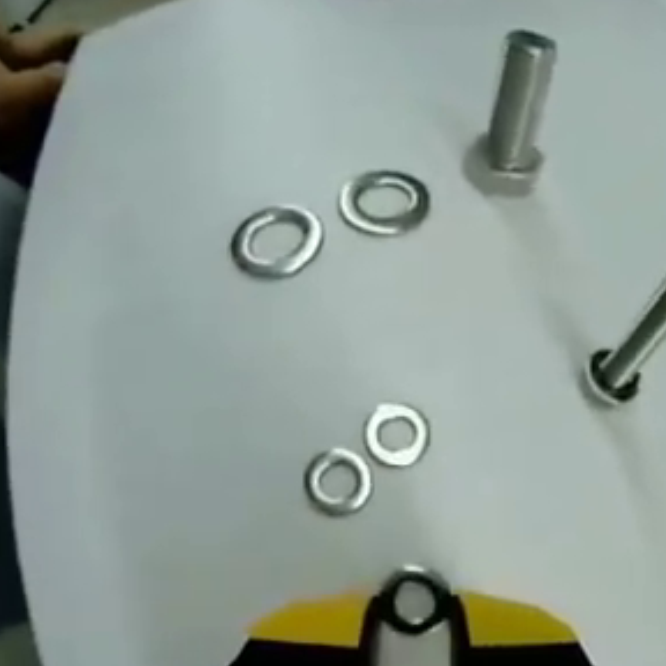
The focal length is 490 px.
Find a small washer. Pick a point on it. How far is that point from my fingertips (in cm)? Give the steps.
Where the fingertips would meet: at (409, 606), depth ≈ 12.5 cm
Small washer: at (373, 223), depth ≈ 18.0 cm
Ahead = object depth − fingertip depth = 18.0 − 12.5 = 5.5 cm
Right of the fingertips ≈ -1.2 cm
Down from the fingertips ≈ -12.2 cm
Distance = √(ahead² + right² + down²) = √(5.5² + (-1.2)² + (-12.2)²) = 13.4 cm
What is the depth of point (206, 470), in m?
0.139
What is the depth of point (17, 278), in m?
0.176
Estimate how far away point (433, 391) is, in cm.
15.1
